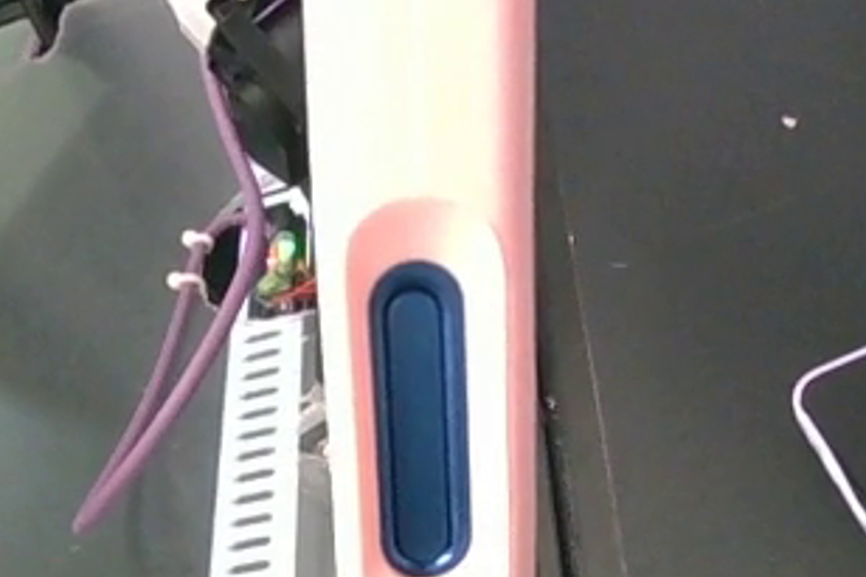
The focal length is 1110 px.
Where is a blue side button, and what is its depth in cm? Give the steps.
Position in the image: (414, 316)
Edges: (416, 263), (425, 575)
Apparent size = sqrt((425 - 416)**2 + (575 - 263)**2) = 312 px
Physical size ~ 2.1 cm
Depth = focal length * physical size / apparent size = 1110 * 2.1 / 312 = 7.5 cm
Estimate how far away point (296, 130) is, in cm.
43.5
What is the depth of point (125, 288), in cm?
58.9
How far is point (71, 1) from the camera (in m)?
0.793
